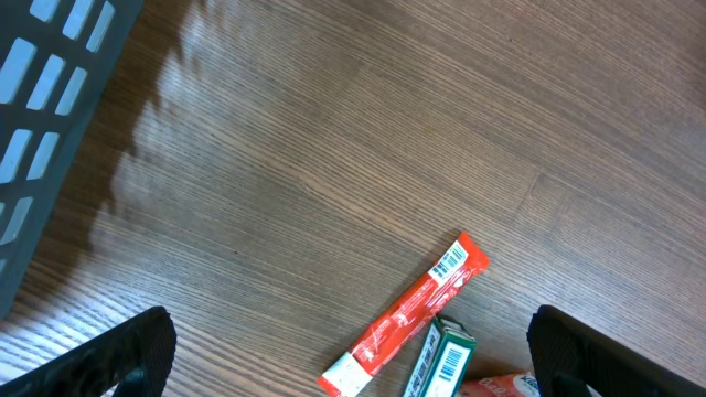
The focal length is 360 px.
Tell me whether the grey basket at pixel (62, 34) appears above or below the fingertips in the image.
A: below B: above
B
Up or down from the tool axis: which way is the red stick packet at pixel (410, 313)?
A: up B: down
B
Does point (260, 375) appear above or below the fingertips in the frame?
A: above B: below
B
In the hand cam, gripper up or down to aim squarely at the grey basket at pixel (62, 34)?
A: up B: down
A
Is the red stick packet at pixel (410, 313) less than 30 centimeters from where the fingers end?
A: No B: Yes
B
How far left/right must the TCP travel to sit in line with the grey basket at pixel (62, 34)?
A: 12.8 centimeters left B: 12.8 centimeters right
A
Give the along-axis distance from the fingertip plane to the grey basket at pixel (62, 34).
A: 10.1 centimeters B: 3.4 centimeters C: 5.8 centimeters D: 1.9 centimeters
A
